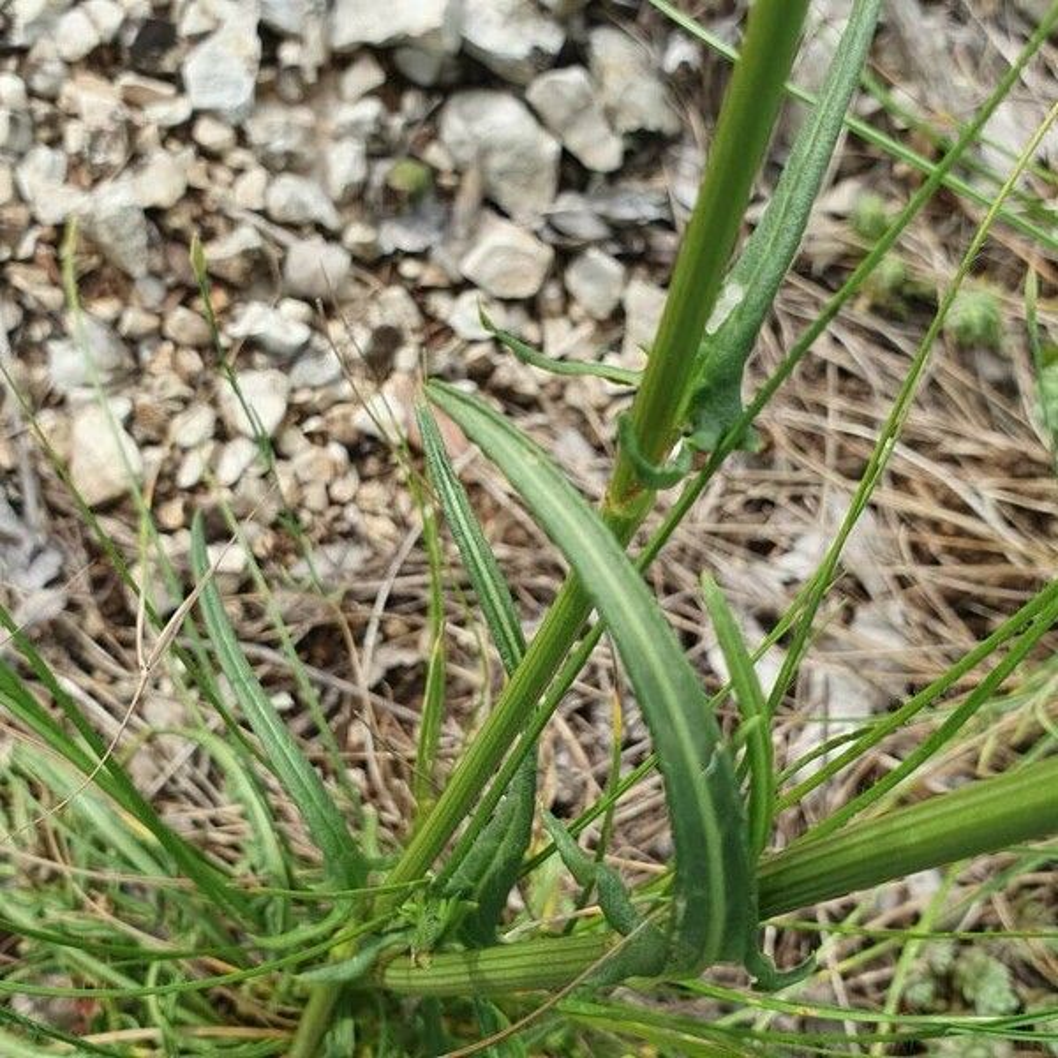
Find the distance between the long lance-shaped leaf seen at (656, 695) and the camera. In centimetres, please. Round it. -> approximately 21 cm
